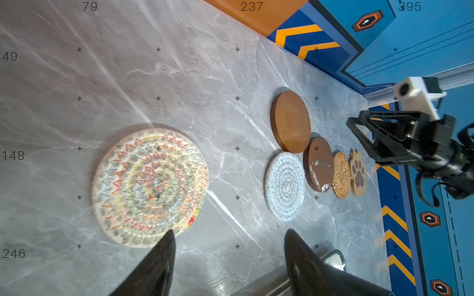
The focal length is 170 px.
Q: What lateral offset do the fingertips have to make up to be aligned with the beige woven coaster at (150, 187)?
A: That's 3.0 inches to the left.
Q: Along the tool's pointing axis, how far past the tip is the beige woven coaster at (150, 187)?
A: 2.6 inches more.
